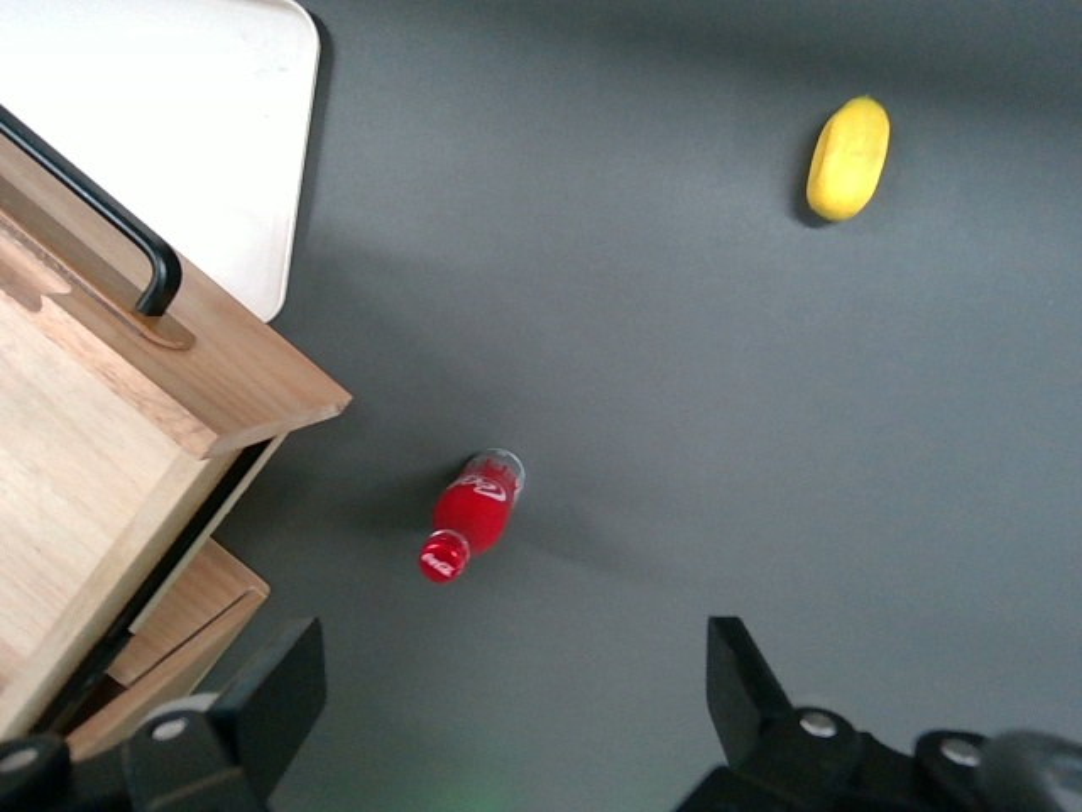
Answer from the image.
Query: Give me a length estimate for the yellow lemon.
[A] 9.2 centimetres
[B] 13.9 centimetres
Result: A
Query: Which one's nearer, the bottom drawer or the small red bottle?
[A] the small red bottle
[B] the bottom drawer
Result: A
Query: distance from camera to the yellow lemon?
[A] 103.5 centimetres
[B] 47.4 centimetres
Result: B
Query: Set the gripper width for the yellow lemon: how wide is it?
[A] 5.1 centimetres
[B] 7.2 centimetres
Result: A
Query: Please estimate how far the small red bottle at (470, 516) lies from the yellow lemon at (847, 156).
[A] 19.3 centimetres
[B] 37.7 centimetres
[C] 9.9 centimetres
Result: B
